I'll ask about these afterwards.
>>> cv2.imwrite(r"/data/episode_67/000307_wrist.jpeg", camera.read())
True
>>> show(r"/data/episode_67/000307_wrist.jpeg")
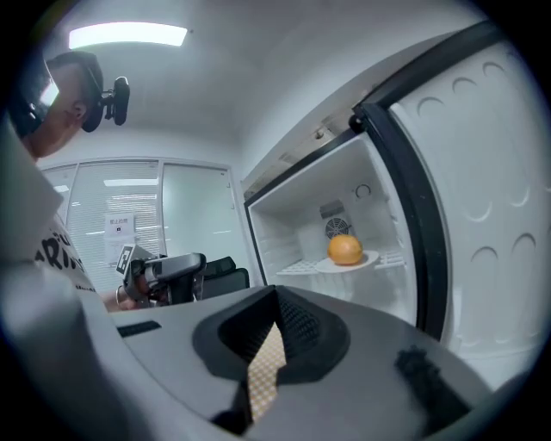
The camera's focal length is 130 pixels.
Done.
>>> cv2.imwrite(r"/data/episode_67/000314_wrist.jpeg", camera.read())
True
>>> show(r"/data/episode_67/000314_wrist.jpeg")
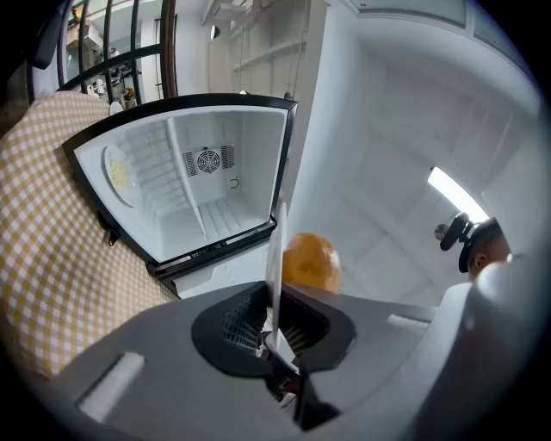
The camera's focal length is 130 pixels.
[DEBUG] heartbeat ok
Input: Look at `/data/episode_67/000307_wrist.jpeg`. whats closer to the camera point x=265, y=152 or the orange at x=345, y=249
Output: The orange at x=345, y=249.
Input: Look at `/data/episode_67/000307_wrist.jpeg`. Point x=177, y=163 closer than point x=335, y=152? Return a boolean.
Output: False
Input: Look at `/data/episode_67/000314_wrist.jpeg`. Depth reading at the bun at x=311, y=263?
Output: Estimated at 119 millimetres.
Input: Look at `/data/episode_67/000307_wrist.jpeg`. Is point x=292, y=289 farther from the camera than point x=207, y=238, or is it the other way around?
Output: The more distant is point x=207, y=238.
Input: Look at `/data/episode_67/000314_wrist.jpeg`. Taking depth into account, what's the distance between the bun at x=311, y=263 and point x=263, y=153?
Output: Close to 340 millimetres.
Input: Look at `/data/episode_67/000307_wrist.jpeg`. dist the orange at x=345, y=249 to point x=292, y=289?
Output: The distance is about 207 millimetres.
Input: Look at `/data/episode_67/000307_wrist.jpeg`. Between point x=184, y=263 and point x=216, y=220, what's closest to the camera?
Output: Point x=184, y=263 is the nearer one.
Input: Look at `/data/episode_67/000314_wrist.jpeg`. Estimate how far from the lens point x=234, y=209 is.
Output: Close to 505 millimetres.
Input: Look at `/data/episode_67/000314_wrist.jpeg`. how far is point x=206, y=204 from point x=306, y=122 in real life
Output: Around 1254 millimetres, point to point.
